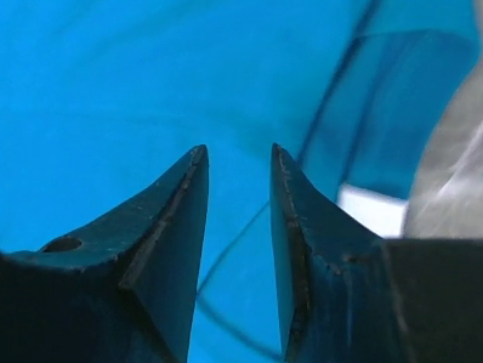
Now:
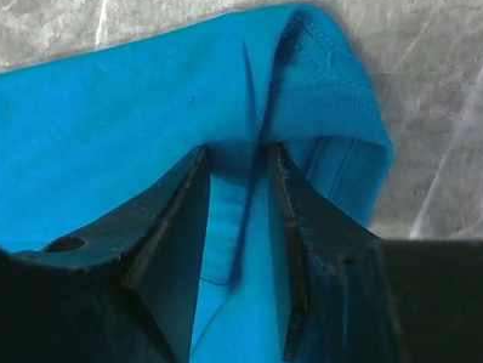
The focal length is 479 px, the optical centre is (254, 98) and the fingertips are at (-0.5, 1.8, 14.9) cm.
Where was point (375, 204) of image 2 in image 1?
[446, 106]
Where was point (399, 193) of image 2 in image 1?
[471, 98]
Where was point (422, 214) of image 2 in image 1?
out of view
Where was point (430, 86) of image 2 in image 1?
out of view
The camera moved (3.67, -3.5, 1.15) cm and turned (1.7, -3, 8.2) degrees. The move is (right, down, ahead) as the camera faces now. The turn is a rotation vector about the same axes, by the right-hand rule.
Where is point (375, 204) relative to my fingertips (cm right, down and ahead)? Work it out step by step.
Match in image 1: (446, 106)
Lens distortion: small
Without the rotation = (446, 106) rotated by (-1.7, 3, -8.2) degrees = (476, 91)
Disparity in y = 91 - 204 = -113 px
Pixels from centre = 91 - 98 = -7 px
Depth = (focal length × move down - pixels from centre × move ahead) / disparity = (479 × (-3.5) - (-7) × 1.15) / (-113) = (-1676.5 - (-8.05)) / (-113) = -1668.45 / (-113) = 14.8 cm
Right of the camera = (x - centre x) × depth / focal length = (375 - 254) × 14.8 / 479 = 3.7 cm
Down from the camera = (y - centre y) × depth / focal length = (204 - 98) × 14.8 / 479 = 3.3 cm
Offset = (right, down, depth) - fingertips = (3.7, 3.3, 14.8) - (-0.5, 1.8, 14.9) = (4.2, 1.5, -0.1) cm
Would the fingertips close on that exact spot? maybe
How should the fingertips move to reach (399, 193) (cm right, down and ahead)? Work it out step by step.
Match in image 1: (471, 98)
Lens distortion: small
Without the rotation = (471, 98) rotated by (-1.7, 3, -8.2) degrees = (501, 79)
Disparity in y = 79 - 193 = -114 px
Pixels from centre = 79 - 98 = -19 px
Depth = (focal length × move down - pixels from centre × move ahead) / disparity = (479 × (-3.5) - (-19) × 1.15) / (-114) = (-1676.5 - (-21.85)) / (-114) = -1654.65 / (-114) = 14.5 cm
Right of the camera = (x - centre x) × depth / focal length = (399 - 254) × 14.5 / 479 = 4.4 cm
Down from the camera = (y - centre y) × depth / focal length = (193 - 98) × 14.5 / 479 = 2.9 cm
Offset = (right, down, depth) - fingertips = (4.4, 2.9, 14.5) - (-0.5, 1.8, 14.9) = (4.9, 1.1, -0.4) cm
Would the fingertips close on that exact spot? maybe
